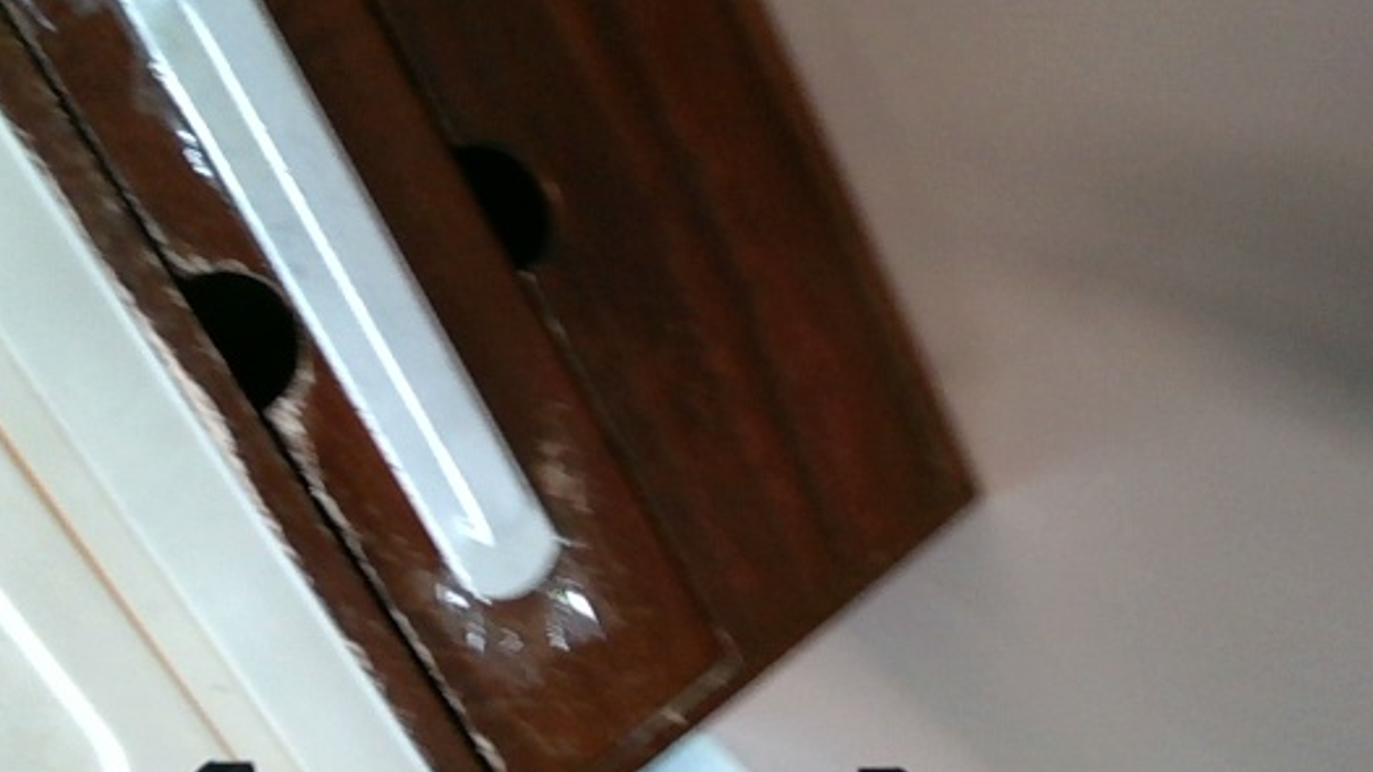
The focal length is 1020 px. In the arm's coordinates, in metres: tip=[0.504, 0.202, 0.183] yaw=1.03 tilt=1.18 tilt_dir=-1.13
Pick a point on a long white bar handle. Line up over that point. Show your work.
Long white bar handle: pixel (320, 234)
Going straight down, the gripper lands at: (1278, 172)
Error right in the picture ≈ -0.138 m
Error up in the picture ≈ -0.027 m
Picture right, in the arm's axes = (cos(yaw), sin(yaw)) = (cos(1.03), sin(1.03)) = (0.515, 0.857)
Picture up, in the arm's axes = (-sin(yaw), cos(yaw)) = (-0.857, 0.515)
Move = error right × picture right + error up × picture up = -0.138 × (0.515, 0.857) + (-0.027) × (-0.857, 0.515) = (-0.048, -0.132) m
Goal = tip + move = (0.504, 0.202) + (-0.048, -0.132) = (0.456, 0.070) m
Distance to move = √((-0.048)² + (-0.132)²) = 0.140 m
Lined up already (within 0.02 m)? 0.140 ≥ 0.02, so no
